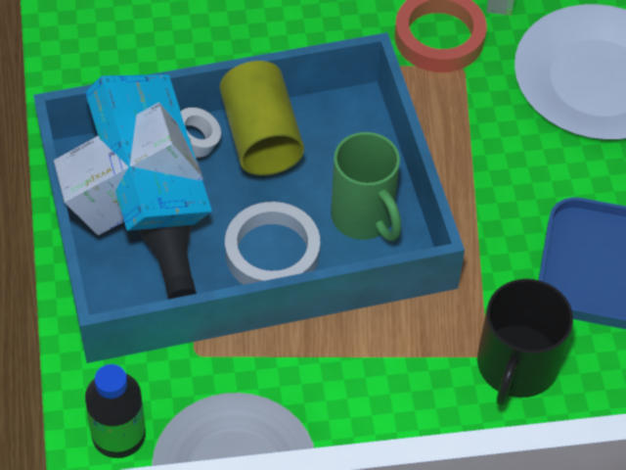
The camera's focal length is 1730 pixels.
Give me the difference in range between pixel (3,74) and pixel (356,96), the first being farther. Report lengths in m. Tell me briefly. How much farther pixel (3,74) is than pixel (356,96) from the camera: 1.2 meters.
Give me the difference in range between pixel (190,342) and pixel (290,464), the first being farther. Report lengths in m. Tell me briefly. How much farther pixel (190,342) is than pixel (290,464) from the camera: 0.6 meters.
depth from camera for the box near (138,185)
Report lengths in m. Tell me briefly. The box near (138,185) appears at a camera distance of 1.8 meters.
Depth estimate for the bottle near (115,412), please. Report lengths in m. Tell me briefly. The distance between the lens and the bottle near (115,412) is 1.7 meters.
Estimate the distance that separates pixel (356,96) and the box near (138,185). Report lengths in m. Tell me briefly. Going straight from pixel (356,96) to the box near (138,185) covers 0.3 meters.
